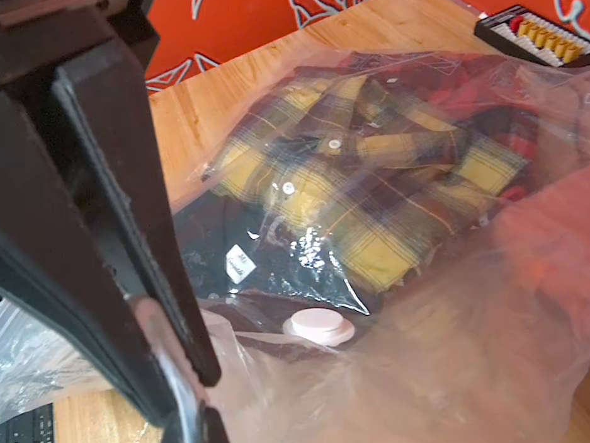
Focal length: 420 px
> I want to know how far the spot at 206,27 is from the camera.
715 millimetres or so.
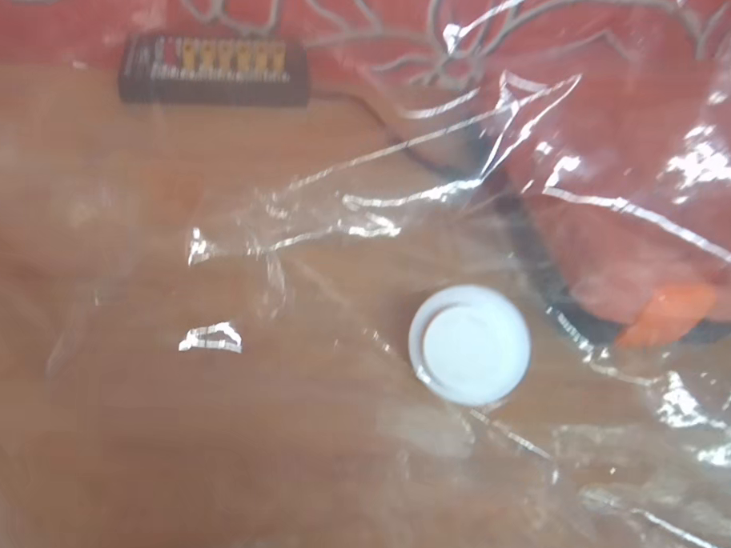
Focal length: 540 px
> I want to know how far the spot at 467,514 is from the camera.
243 millimetres or so.
